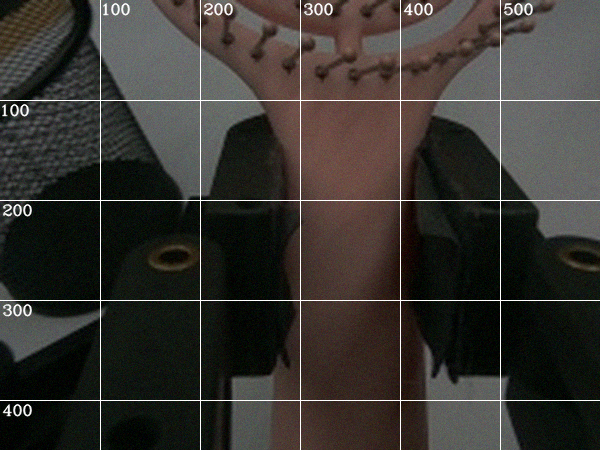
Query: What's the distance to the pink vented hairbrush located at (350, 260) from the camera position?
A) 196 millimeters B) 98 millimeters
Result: B
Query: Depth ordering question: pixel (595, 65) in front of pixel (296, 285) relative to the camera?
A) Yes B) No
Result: B
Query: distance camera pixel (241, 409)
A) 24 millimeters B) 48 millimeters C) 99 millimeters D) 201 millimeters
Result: D
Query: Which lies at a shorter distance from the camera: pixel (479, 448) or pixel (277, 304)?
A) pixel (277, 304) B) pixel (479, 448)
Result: A
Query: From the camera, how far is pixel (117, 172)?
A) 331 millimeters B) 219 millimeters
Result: B
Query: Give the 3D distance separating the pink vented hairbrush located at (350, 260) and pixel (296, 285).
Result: 10 millimeters
